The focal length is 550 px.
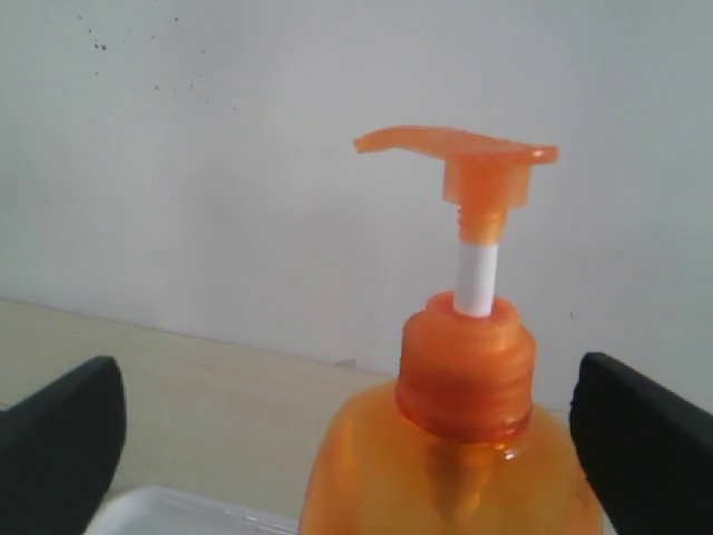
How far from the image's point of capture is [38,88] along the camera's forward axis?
0.568 meters

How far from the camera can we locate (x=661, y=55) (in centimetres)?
39.7

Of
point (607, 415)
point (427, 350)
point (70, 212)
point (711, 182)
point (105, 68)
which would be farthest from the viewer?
point (70, 212)

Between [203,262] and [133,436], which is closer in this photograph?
[133,436]

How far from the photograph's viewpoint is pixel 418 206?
486 mm

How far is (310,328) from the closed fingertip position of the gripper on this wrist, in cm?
45.0

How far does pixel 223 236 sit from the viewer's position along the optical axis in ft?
1.838

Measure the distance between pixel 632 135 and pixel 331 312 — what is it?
307mm

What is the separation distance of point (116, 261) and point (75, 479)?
0.556 meters

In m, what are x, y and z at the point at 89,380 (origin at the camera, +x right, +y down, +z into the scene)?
(-0.049, 0.025, 0.103)

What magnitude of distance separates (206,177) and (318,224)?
12.2 centimetres

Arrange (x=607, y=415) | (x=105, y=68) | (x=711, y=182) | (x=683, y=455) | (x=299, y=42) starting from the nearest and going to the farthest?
1. (x=683, y=455)
2. (x=607, y=415)
3. (x=711, y=182)
4. (x=299, y=42)
5. (x=105, y=68)

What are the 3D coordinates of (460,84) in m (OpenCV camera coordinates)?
(0.085, -0.129, 0.442)

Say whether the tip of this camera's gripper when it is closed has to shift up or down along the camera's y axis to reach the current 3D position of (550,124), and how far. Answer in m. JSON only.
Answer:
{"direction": "up", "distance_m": 0.126}

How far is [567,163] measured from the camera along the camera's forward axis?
43.7 centimetres

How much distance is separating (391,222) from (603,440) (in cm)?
39.4

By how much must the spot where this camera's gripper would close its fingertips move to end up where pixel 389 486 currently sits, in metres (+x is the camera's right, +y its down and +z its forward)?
(0.009, 0.027, 0.014)

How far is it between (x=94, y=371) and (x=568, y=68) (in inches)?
16.04

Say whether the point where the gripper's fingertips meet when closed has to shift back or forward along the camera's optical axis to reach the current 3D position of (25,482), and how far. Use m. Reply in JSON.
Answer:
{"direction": "back", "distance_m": 0.036}

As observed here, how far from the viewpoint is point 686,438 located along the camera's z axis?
86mm

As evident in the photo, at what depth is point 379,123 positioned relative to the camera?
472mm

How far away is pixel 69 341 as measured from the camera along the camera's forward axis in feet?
1.979

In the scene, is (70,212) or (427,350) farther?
(70,212)

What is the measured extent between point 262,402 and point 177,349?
143 millimetres

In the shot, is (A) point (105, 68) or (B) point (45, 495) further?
(A) point (105, 68)

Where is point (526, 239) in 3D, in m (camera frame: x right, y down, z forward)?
(0.145, -0.005, 0.466)

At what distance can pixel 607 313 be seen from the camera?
0.467 metres
